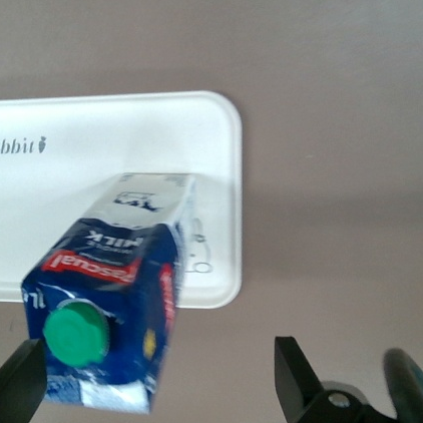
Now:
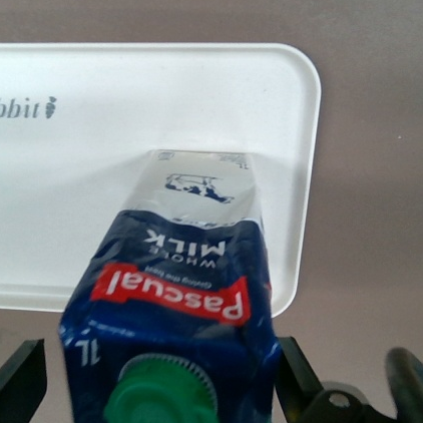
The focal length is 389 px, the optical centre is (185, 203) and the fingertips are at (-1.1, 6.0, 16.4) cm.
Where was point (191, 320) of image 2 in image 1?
[98, 281]
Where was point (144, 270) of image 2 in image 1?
[78, 254]
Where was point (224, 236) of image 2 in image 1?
[143, 234]
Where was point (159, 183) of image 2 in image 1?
[110, 199]
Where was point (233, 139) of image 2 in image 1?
[179, 163]
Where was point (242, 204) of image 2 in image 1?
[166, 212]
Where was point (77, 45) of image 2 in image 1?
[59, 98]
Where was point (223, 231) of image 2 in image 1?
[144, 230]
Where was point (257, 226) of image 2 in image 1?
[167, 227]
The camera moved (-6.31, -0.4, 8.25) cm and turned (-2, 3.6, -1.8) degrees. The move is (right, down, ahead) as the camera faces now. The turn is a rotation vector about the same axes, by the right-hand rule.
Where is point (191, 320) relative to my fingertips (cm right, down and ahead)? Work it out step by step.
Same point in image 1: (98, 281)
Lens distortion: small
With the camera's turn undone = (98, 281) rotated by (2, -3.6, 1.8) degrees = (70, 265)
Parallax in x = 70 - 191 = -121 px
Pixels from centre = 70 - 185 = -115 px
Depth = (focal length × move right - pixels from centre × move ahead) / parallax = (389 × (-6.31) - (-115) × 8.25) / (-121) = (-2454.59 - (-948.75)) / (-121) = -1505.84 / (-121) = 12.4 cm
Right of the camera = (x - centre x) × depth / focal length = (191 - 185) × 12.4 / 389 = 0.2 cm
Down from the camera = (y - centre y) × depth / focal length = (320 - 203) × 12.4 / 389 = 3.7 cm
From the fingertips = (right, down, depth) - fingertips = (0.2, 3.7, 12.4) - (-1.1, 6.0, 16.4) = (1.3, -2.3, -4.0) cm
Between the fingers? no
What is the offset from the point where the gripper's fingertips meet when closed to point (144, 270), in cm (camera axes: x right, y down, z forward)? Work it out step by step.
Same point in image 1: (78, 254)
Lens distortion: small
With the camera's turn undone = (78, 254) rotated by (2, -3.6, 1.8) degrees = (50, 237)
Parallax in x = 50 - 144 = -94 px
Pixels from centre = 50 - 185 = -135 px
Depth = (focal length × move right - pixels from centre × move ahead) / parallax = (389 × (-6.31) - (-135) × 8.25) / (-94) = (-2454.59 - (-1113.75)) / (-94) = -1340.84 / (-94) = 14.3 cm
Right of the camera = (x - centre x) × depth / focal length = (144 - 185) × 14.3 / 389 = -1.5 cm
Down from the camera = (y - centre y) × depth / focal length = (270 - 203) × 14.3 / 389 = 2.5 cm
From the fingertips = (right, down, depth) - fingertips = (-1.5, 2.5, 14.3) - (-1.1, 6.0, 16.4) = (-0.4, -3.5, -2.1) cm
Between the fingers? no
